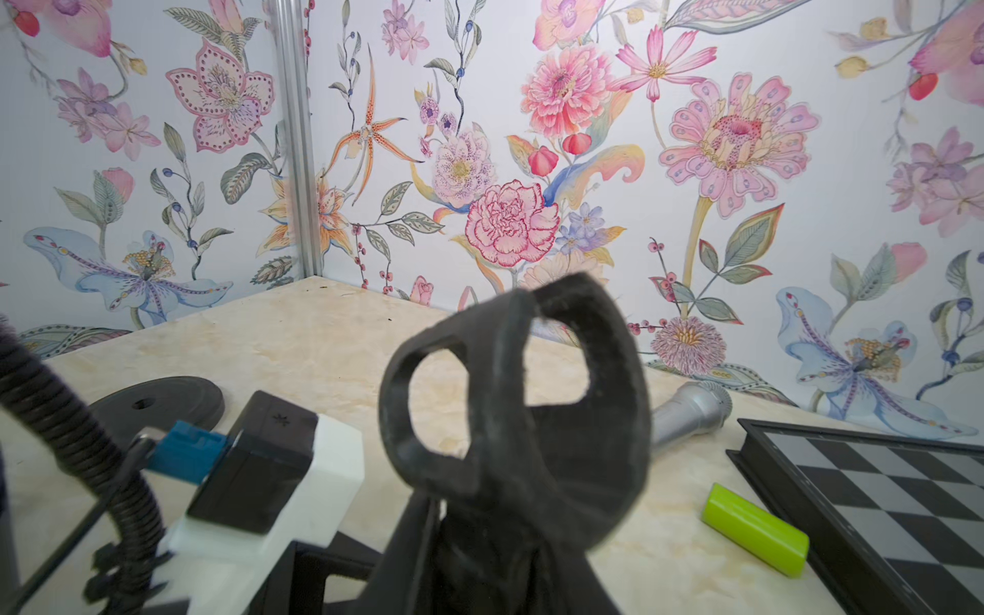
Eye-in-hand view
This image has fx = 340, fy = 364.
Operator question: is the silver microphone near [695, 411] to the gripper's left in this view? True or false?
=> false
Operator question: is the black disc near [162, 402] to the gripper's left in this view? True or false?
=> true
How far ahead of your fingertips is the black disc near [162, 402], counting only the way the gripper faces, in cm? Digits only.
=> 18.5
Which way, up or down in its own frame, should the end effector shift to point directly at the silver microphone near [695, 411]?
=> down
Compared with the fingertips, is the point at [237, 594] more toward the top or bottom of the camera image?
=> bottom
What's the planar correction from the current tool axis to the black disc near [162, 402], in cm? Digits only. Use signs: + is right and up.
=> (-30.5, -14.4)
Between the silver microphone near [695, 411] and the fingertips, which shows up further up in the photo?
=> the silver microphone near [695, 411]
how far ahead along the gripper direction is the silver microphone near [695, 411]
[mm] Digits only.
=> 204
